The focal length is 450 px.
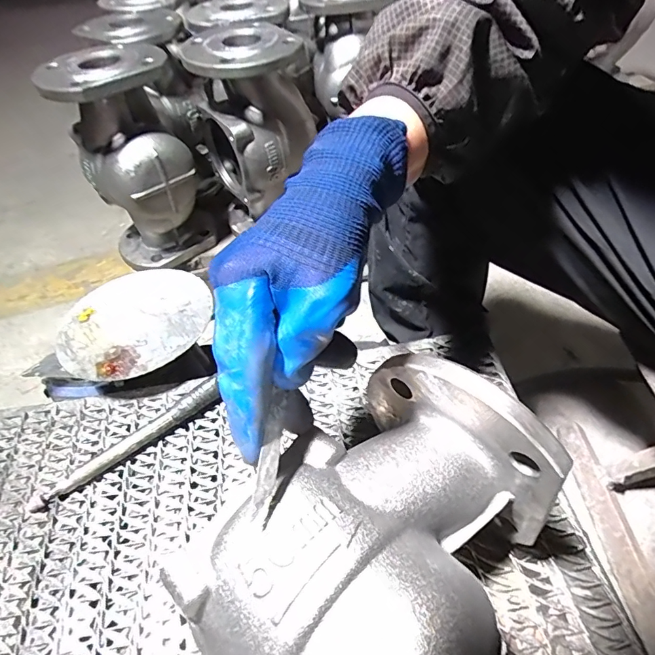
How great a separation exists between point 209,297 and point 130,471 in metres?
0.197

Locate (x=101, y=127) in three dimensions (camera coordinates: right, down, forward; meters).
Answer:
(-0.284, -0.252, 0.565)

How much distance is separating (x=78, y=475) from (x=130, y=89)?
17.72 inches

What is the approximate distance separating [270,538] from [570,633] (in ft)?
0.780

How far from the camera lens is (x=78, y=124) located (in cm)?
60.4

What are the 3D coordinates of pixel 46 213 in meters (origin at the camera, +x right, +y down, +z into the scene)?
(-0.703, -0.286, 1.121)

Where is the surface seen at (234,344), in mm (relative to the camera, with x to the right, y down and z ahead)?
(-45, 8, 215)

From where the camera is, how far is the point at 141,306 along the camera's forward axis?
1.658 ft

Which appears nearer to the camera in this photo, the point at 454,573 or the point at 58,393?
the point at 454,573

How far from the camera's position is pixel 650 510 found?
1.788 feet

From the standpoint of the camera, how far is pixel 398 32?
249mm

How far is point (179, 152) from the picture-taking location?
0.619 m

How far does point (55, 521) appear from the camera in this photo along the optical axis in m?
0.392

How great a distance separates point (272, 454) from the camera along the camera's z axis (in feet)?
0.774

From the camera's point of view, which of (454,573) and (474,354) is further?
(474,354)

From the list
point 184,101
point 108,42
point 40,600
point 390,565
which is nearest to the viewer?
point 390,565

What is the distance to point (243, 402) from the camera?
0.222 metres

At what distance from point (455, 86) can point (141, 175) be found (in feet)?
1.543

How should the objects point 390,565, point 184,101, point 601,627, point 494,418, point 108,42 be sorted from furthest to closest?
point 184,101 > point 108,42 > point 601,627 > point 494,418 > point 390,565

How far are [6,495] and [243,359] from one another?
1.146 ft

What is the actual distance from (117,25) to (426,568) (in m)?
0.780

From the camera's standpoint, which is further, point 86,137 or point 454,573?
point 86,137

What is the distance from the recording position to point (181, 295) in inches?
20.09
